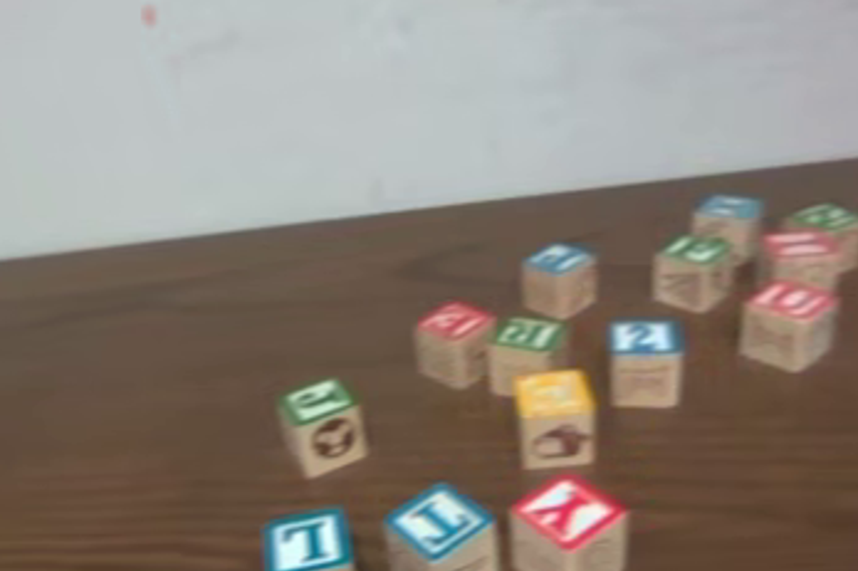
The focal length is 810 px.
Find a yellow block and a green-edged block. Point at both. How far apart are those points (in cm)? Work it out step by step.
Yellow block: pixel (550, 394), depth ≈ 34.8 cm
Green-edged block: pixel (320, 399), depth ≈ 37.1 cm
Difference in the image plane ≈ 10.0 cm
Depth difference = 37.1 - 34.8 = 2.3 cm
Distance = sqrt(difference in the image plane^2 + depth difference^2) = sqrt(10.0^2 + 2.3^2) = 10.3 cm
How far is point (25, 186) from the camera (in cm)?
63.6
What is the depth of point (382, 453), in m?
0.379
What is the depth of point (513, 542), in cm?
30.2
